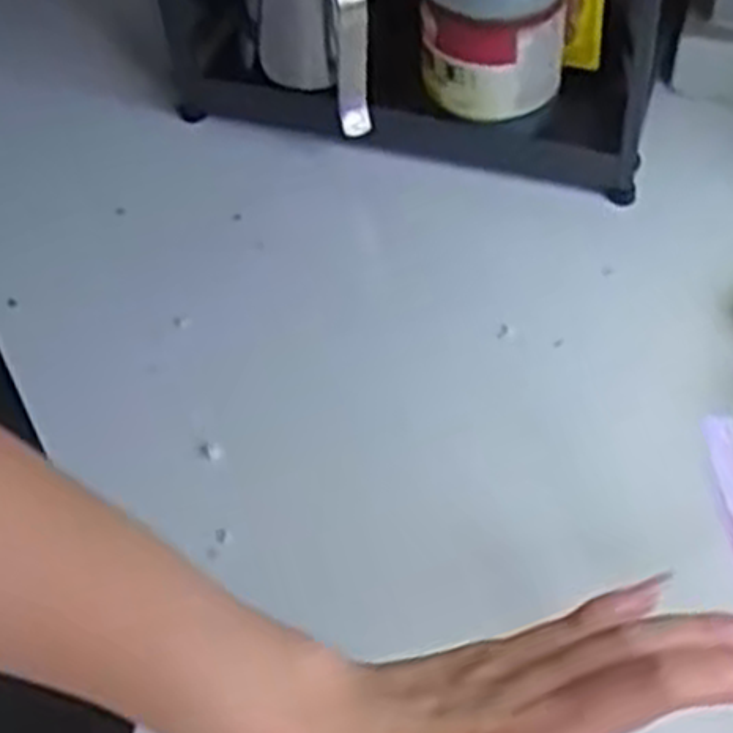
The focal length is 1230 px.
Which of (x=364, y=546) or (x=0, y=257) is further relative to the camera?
(x=0, y=257)

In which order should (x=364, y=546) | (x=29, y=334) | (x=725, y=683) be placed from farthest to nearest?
1. (x=29, y=334)
2. (x=364, y=546)
3. (x=725, y=683)

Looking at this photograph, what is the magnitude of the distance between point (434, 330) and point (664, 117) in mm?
236

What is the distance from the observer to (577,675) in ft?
1.31

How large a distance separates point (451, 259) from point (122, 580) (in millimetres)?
371

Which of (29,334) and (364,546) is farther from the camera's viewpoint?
(29,334)

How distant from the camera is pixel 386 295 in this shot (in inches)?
28.32

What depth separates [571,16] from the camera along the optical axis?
0.74 metres

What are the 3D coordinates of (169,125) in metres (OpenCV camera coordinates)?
(-0.131, -0.161, 0.816)

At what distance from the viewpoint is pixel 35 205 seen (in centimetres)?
78.8

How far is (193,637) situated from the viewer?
1.311 ft

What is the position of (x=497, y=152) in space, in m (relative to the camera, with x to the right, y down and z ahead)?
(0.082, -0.135, 0.767)

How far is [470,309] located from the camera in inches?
27.76

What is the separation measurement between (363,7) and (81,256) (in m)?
0.23

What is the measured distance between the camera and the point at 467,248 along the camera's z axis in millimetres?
728

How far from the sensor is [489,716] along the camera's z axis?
15.56 inches

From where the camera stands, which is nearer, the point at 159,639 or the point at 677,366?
the point at 159,639

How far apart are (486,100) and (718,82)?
17.3 cm

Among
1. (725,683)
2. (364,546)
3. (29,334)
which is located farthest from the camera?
(29,334)

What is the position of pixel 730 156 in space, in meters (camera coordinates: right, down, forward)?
(0.235, -0.136, 0.784)

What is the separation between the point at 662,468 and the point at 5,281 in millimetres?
399

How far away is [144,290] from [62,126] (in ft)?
0.59

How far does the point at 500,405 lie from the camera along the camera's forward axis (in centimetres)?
68.0
